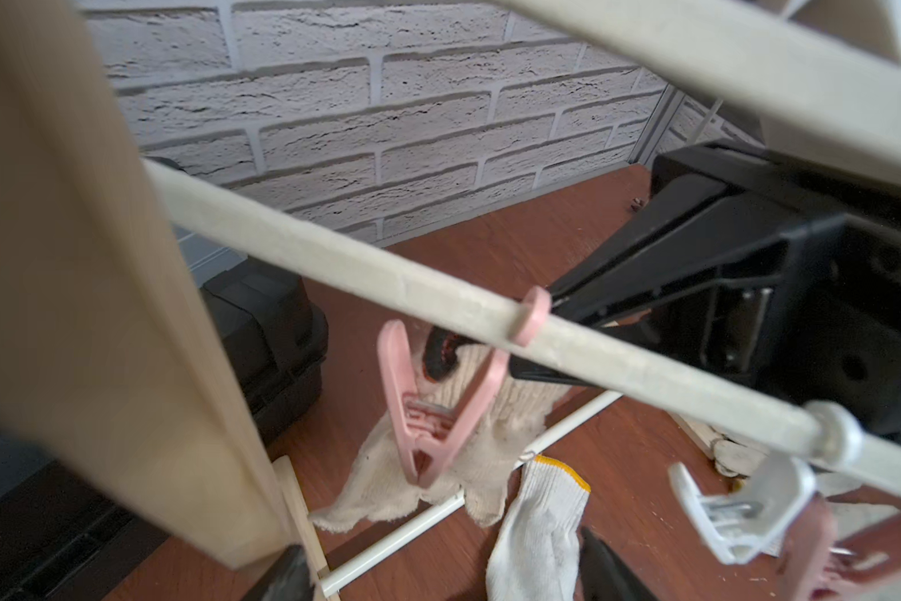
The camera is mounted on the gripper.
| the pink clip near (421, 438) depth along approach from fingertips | 0.03 metres |
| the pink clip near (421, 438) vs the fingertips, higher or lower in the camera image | higher |
